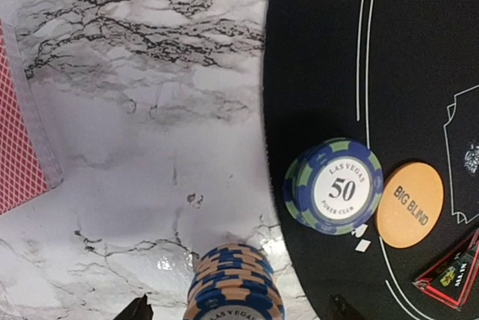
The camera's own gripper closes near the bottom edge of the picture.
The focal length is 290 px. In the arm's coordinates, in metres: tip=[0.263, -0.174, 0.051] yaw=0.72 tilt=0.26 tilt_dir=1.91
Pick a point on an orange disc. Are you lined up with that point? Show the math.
Orange disc: pixel (410, 208)
Going straight down, the gripper lands at: (237, 306)
Error right in the picture ≈ 0.098 m
Error up in the picture ≈ 0.018 m
Picture right, in the arm's axes = (cos(yaw), sin(yaw)) = (cos(0.72), sin(0.72)) = (0.752, 0.659)
Picture up, in the arm's axes = (-sin(yaw), cos(yaw)) = (-0.659, 0.752)
Move = error right * picture right + error up * picture up = 0.098 * (0.752, 0.659) + 0.018 * (-0.659, 0.752) = (0.062, 0.078) m
Target = tip + move = (0.263, -0.174) + (0.062, 0.078) = (0.325, -0.096) m
Distance to move = sqrt(0.062^2 + 0.078^2) = 0.100 m
Lined up (within 0.02 m)? 0.100 >= 0.02, so no
